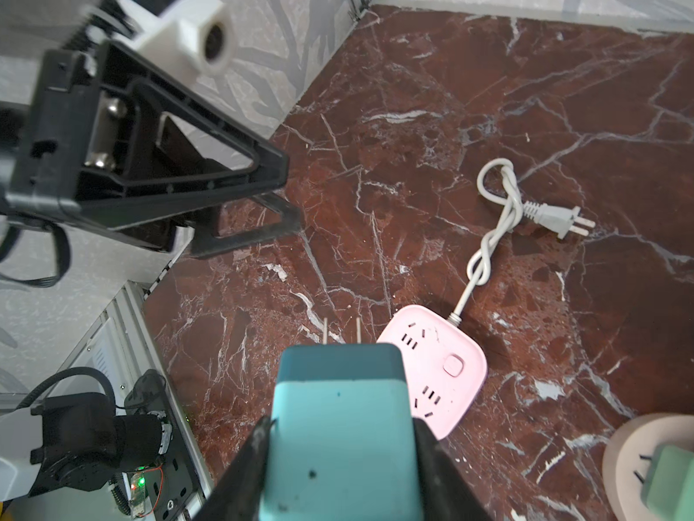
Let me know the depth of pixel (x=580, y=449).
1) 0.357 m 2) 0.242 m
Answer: 2
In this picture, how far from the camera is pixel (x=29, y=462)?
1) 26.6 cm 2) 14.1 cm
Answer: 1
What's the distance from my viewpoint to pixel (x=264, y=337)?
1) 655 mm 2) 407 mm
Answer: 2
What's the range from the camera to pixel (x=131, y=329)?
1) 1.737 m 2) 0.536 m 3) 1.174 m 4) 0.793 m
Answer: 2
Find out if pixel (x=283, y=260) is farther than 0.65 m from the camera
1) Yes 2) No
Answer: 2
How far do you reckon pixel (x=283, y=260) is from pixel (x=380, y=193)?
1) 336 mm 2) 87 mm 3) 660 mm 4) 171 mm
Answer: 4
